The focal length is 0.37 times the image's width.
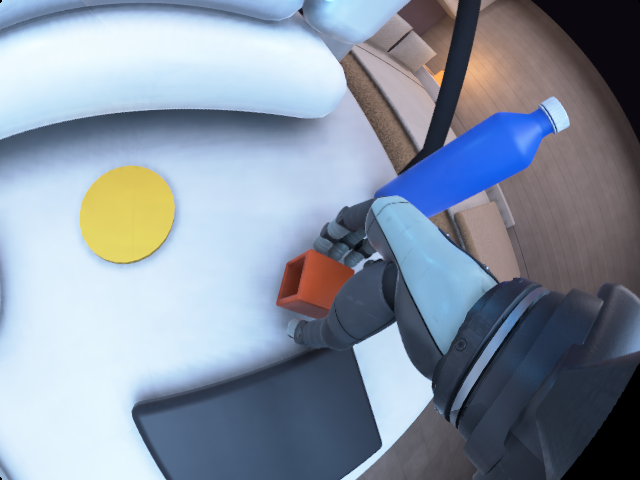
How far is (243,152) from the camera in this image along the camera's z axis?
0.716 feet

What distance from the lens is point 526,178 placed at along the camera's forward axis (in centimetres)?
183.5

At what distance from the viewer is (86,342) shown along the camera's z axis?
0.306 feet

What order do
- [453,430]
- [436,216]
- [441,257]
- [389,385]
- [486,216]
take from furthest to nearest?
[453,430]
[486,216]
[436,216]
[389,385]
[441,257]

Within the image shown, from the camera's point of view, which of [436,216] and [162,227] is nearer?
[162,227]

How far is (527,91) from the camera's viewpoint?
153.0cm

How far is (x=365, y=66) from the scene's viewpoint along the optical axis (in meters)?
1.18

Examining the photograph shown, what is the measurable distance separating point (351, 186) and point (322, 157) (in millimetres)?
51

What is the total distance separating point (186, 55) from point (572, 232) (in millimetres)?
3051

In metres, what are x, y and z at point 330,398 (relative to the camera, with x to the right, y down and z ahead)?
(0.008, 0.123, 0.158)

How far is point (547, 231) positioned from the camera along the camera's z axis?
1737mm

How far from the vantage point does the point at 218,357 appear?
14.6 centimetres

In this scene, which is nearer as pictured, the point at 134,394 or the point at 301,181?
the point at 134,394

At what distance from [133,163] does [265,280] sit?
0.15 m

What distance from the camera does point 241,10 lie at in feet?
0.42

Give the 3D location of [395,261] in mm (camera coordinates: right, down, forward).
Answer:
(32, 9, 97)

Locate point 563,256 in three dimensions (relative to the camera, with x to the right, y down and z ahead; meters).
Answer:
(2.595, 0.176, 1.607)

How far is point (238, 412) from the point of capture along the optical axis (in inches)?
4.70

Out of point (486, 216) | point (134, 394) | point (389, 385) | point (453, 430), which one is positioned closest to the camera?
point (134, 394)

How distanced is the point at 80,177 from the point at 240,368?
0.20 meters

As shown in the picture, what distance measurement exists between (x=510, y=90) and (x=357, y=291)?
10.193ft

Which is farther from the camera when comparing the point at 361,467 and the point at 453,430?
the point at 453,430

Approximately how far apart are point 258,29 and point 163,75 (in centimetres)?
9.4
